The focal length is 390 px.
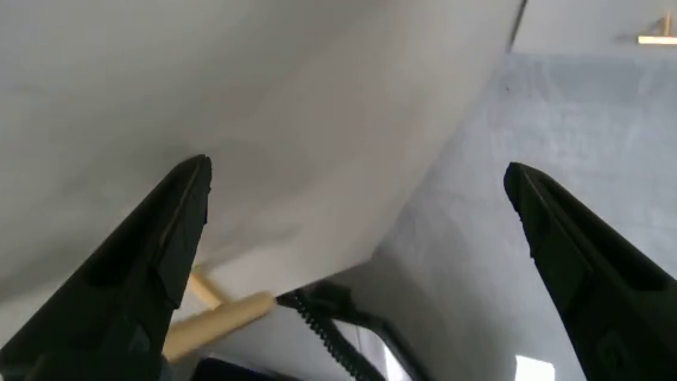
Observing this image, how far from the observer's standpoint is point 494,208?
27.70 inches

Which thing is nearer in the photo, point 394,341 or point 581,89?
point 394,341

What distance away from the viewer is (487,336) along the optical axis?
68.7 centimetres

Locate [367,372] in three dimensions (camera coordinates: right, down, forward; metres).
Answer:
(0.035, 0.224, 0.485)

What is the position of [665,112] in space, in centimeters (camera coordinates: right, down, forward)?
(53.6, -12.9, 63.9)

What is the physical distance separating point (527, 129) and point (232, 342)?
1.983 feet

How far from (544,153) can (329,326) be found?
483 millimetres

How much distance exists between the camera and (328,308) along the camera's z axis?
522 millimetres

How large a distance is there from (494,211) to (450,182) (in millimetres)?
93

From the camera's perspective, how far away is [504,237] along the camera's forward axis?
693 mm

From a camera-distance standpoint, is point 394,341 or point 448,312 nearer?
point 394,341

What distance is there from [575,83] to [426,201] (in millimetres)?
330

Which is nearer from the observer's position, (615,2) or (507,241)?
(615,2)

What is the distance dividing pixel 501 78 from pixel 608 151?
21.8 centimetres

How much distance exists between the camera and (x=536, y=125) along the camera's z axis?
2.282 ft

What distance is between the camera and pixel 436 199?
0.735 metres

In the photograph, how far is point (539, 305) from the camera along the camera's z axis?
0.667 metres

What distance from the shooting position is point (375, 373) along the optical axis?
48.6cm

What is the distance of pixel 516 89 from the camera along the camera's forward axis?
0.711m

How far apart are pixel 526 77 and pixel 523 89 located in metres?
0.023

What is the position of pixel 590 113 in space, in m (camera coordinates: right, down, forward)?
(0.435, -0.134, 0.671)
